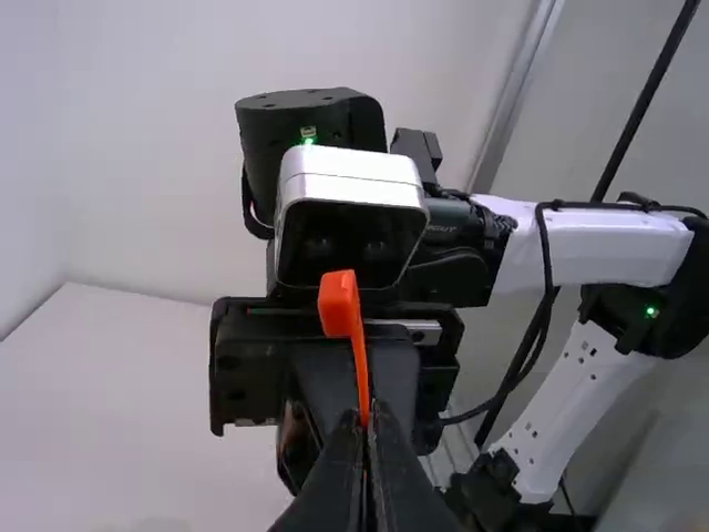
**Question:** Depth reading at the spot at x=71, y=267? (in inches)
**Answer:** About 34.9 inches.

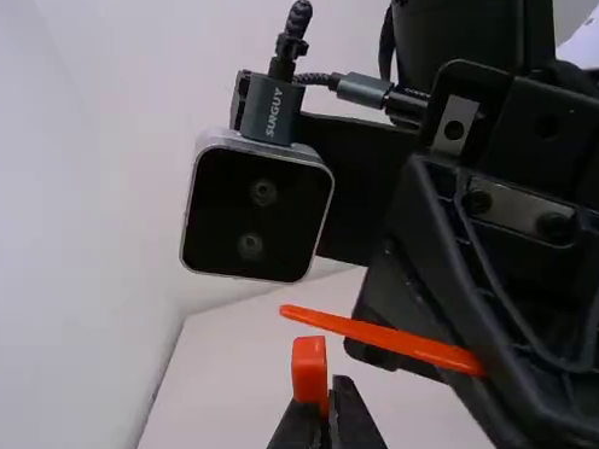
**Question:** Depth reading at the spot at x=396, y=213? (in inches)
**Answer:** About 5.1 inches.

